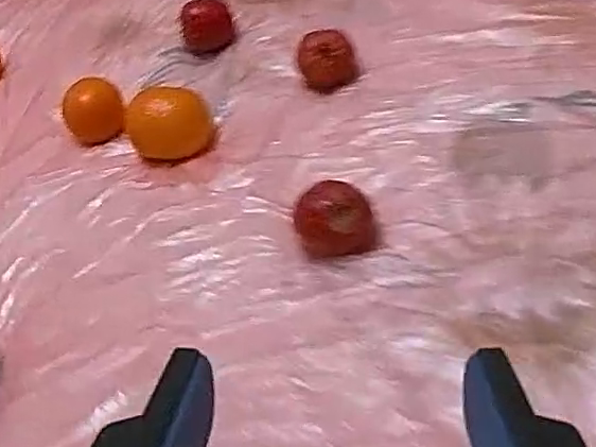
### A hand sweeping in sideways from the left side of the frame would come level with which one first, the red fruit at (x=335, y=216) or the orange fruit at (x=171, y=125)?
the orange fruit

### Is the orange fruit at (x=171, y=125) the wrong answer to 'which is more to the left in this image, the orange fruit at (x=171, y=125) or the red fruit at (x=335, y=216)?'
no

